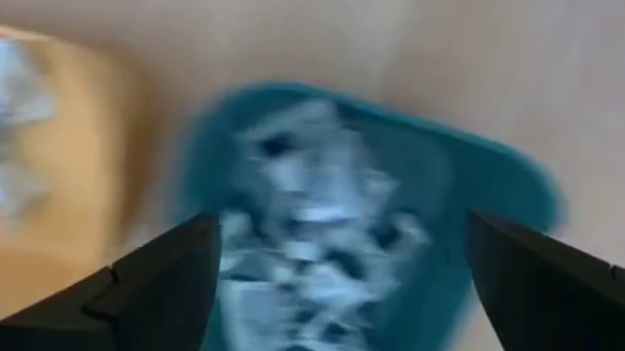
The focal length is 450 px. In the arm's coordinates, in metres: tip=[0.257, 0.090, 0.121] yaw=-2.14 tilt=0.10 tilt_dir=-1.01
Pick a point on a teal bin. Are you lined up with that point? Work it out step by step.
Teal bin: at (462, 174)
Going straight down, the gripper lands at: (312, 130)
Offset right in the picture ≈ 0.076 m
Offset up in the picture ≈ -0.025 m
Picture right, in the arm's axes = (cos(yaw), sin(yaw)) = (cos(-2.14), sin(-2.14)) = (-0.539, -0.842)
Picture up, in the arm's axes = (-sin(yaw), cos(yaw)) = (0.842, -0.539)
Move = offset right × picture right + offset up × picture up = 0.076 × (-0.539, -0.842) + (-0.025) × (0.842, -0.539) = (-0.062, -0.051) m
New position = tip + move = (0.257, 0.090) + (-0.062, -0.051) = (0.195, 0.039) m
Length of the move = √((-0.062)² + (-0.051)²) = 0.080 m
Lined up (within 0.02 m)? 0.080 ≥ 0.02, so no
